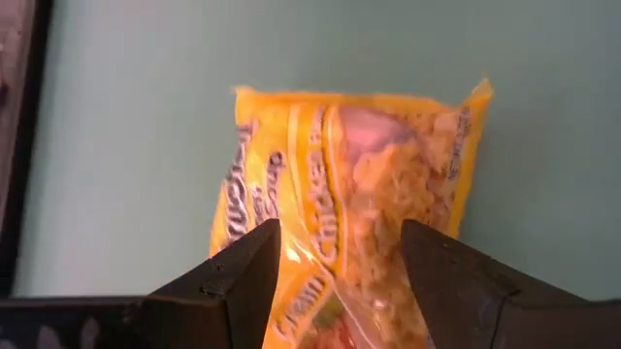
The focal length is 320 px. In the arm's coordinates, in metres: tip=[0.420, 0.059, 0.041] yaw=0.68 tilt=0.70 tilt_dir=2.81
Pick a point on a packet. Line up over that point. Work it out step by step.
Packet: pixel (354, 161)
Spot straight below the gripper: (350, 233)
Gap right in the picture ≈ 0.004 m
Gap up in the picture ≈ 0.027 m
Picture right, in the arm's axes = (cos(yaw), sin(yaw)) = (cos(0.68), sin(0.68)) = (0.778, 0.629)
Picture up, in the arm's axes = (-sin(yaw), cos(yaw)) = (-0.629, 0.778)
Move = gap right × picture right + gap up × picture up = 0.004 × (0.778, 0.629) + 0.027 × (-0.629, 0.778) = (-0.014, 0.024) m
Goal = tip + move = (0.420, 0.059) + (-0.014, 0.024) = (0.406, 0.083) m
Distance to move = √((-0.014)² + 0.024²) = 0.028 m
Lined up before the move (within 0.02 m)? 0.028 ≥ 0.02, so no
